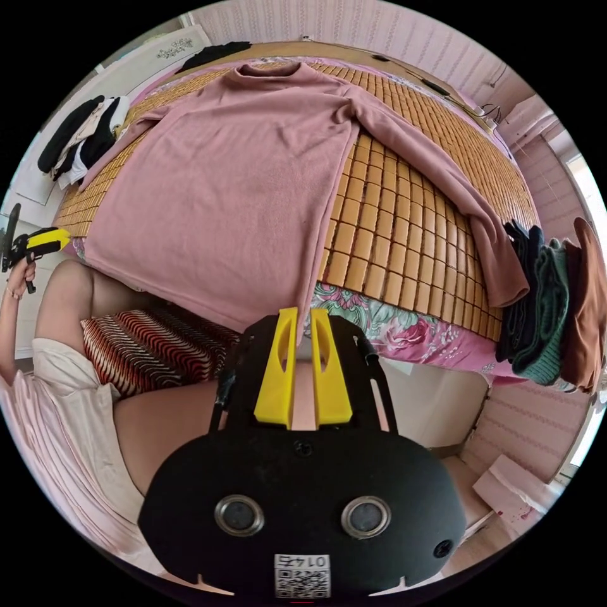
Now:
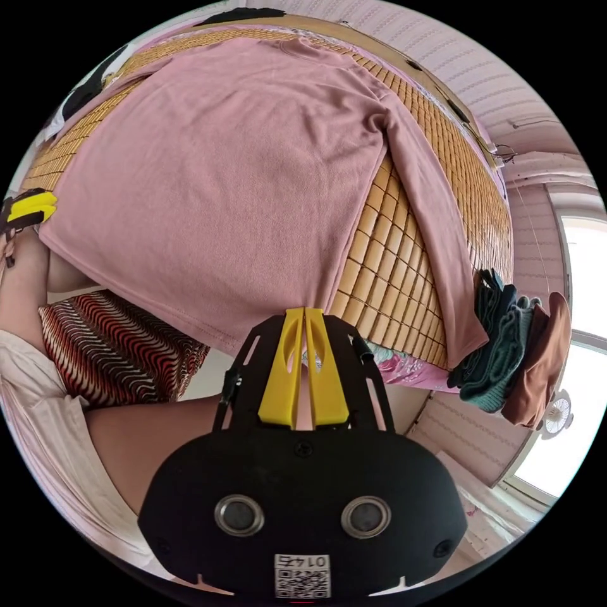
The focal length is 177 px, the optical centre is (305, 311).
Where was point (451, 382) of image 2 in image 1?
[500, 355]
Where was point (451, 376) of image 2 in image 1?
[499, 348]
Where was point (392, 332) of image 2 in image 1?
[409, 292]
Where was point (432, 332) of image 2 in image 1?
[461, 292]
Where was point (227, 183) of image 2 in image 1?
[221, 192]
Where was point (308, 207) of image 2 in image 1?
[287, 190]
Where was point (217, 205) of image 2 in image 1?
[216, 208]
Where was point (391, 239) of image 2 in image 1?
[384, 201]
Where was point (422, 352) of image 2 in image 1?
[454, 315]
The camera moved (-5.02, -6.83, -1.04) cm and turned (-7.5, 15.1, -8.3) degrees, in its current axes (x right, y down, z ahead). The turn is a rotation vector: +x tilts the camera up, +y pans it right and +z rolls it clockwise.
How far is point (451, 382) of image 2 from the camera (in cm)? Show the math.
Same point in image 1: (500, 355)
Lens distortion: too large to triangulate
Estimated depth ≈ 31.7 cm
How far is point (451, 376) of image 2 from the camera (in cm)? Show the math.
Same point in image 1: (499, 348)
Lens distortion: too large to triangulate
Estimated depth ≈ 31.9 cm
